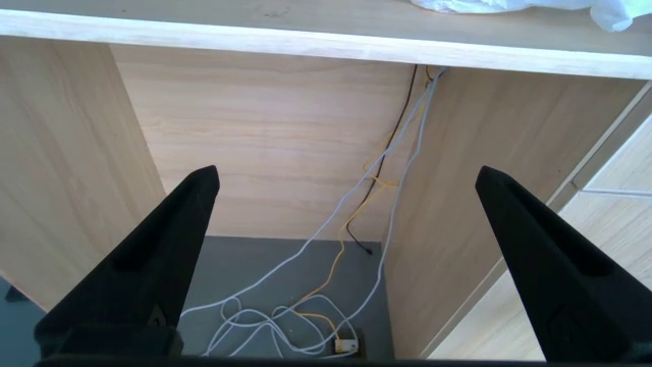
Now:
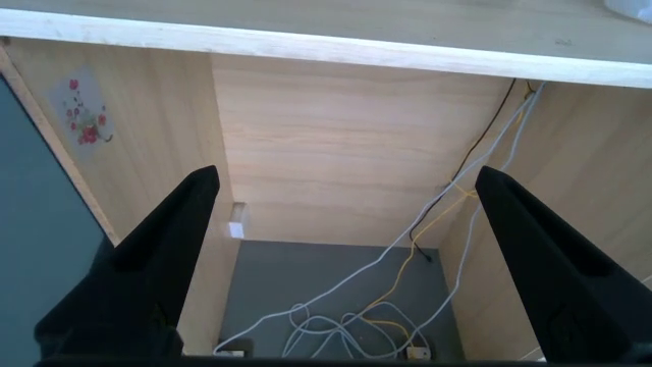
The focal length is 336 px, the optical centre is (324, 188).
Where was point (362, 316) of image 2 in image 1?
[293, 309]
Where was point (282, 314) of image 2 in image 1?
[209, 307]
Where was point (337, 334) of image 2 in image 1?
[266, 327]
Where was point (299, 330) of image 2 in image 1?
[227, 323]
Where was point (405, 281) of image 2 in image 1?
[342, 275]
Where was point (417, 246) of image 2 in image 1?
[355, 239]
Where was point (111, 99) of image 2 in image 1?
out of view
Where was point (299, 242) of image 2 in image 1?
[240, 235]
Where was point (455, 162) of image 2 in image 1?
[378, 154]
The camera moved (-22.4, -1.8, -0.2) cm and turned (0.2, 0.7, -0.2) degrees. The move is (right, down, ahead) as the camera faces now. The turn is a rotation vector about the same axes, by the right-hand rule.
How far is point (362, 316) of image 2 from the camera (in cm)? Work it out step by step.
Same point in image 1: (293, 309)
Lens distortion: small
Corrected for the turn = (293, 309) rotated by (-0.2, -0.7, 0.2) degrees = (288, 310)
Disparity in x = 288 - 362 = -74 px
Pixels from centre = 288 - 324 = -36 px
Depth = (focal length * move right - pixels from centre * move ahead) / disparity = (336 * (-22.4) - (-36) * (-0.2)) / (-74) = (-7526.4 - 7.2) / (-74) = -7533.6 / (-74) = 101.8 cm
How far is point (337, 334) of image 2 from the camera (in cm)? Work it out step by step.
Same point in image 1: (266, 327)
Lens distortion: small
Corrected for the turn = (266, 327) rotated by (-0.2, -0.7, 0.2) degrees = (261, 328)
Disparity in x = 261 - 337 = -76 px
Pixels from centre = 261 - 324 = -63 px
Depth = (focal length * move right - pixels from centre * move ahead) / disparity = (336 * (-22.4) - (-63) * (-0.2)) / (-76) = (-7526.4 - 12.6) / (-76) = -7539 / (-76) = 99.2 cm
